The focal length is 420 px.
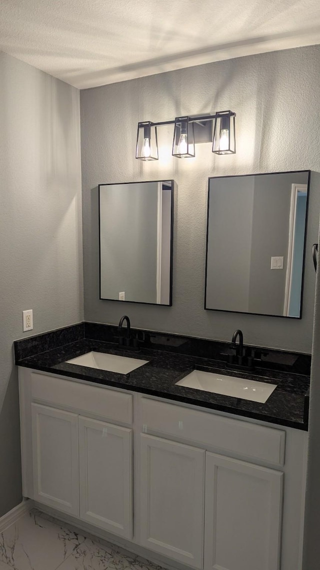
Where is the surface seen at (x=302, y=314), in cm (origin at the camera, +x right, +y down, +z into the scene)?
(71, 15, 211)

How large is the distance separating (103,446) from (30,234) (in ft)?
3.95

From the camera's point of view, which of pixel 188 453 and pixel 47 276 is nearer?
pixel 188 453

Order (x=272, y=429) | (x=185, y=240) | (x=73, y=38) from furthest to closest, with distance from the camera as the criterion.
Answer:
(x=185, y=240)
(x=73, y=38)
(x=272, y=429)

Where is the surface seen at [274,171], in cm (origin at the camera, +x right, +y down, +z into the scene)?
(57, -57, 212)

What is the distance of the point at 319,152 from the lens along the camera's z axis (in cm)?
201

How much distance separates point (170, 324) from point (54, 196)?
1027 millimetres

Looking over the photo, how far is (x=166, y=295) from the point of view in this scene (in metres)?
2.48

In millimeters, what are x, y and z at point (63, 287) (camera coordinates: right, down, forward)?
(-603, 14, 2656)

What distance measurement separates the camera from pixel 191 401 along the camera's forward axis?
1.79 metres

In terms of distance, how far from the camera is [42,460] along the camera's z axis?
2.35 metres

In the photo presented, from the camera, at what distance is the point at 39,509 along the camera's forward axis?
244 cm

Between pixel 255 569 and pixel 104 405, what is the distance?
939 mm

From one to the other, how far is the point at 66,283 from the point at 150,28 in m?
1.48

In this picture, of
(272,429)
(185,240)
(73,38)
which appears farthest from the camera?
(185,240)

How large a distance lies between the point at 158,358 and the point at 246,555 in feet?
3.30

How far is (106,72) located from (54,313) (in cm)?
143

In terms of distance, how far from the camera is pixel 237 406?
171 cm

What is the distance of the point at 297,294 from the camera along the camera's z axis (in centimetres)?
211

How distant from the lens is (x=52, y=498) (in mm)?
2316

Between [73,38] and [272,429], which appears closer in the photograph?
[272,429]

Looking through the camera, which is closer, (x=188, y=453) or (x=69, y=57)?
(x=188, y=453)

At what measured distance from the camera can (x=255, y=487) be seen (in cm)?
171
